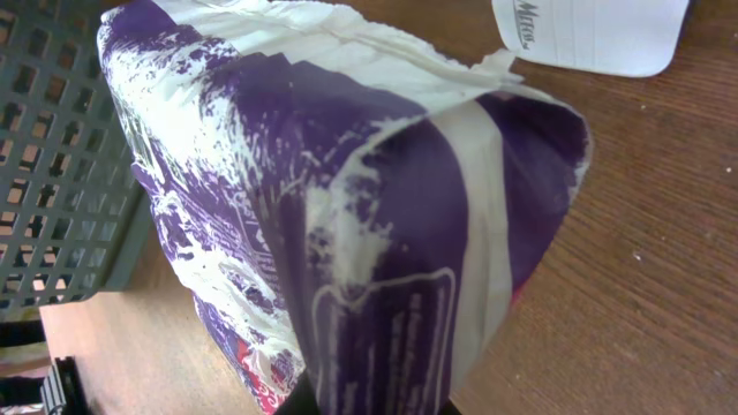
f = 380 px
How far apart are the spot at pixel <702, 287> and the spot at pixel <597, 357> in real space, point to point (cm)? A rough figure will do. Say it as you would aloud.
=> six centimetres
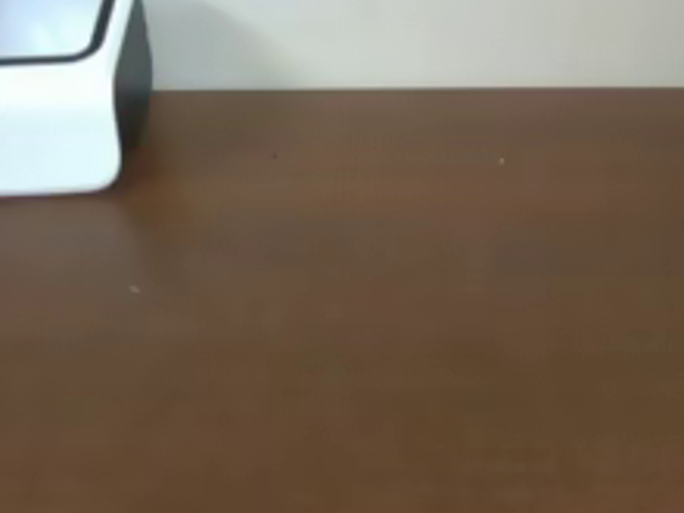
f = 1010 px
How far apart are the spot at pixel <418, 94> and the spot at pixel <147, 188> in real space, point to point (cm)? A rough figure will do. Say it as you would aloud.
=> eighteen centimetres
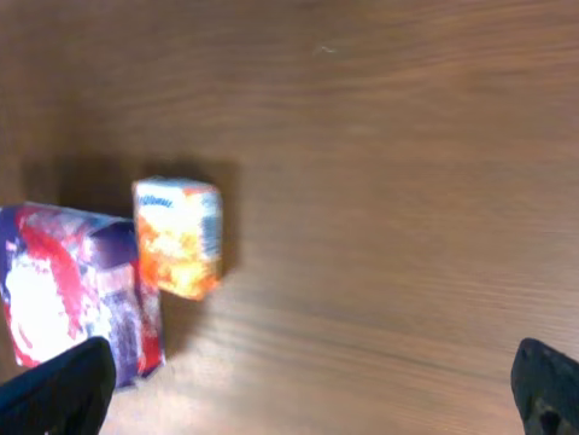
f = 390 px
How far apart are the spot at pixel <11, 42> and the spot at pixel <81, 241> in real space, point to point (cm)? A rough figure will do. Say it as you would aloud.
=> twenty centimetres
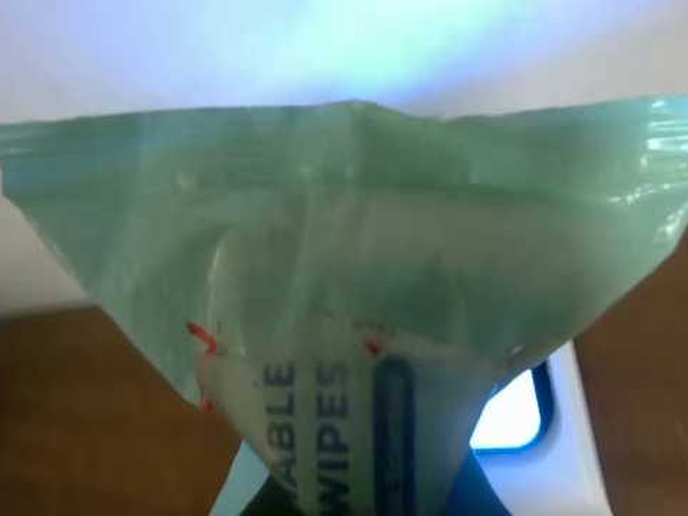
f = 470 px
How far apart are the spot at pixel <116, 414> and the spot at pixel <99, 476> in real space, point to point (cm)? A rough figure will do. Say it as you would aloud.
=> four centimetres
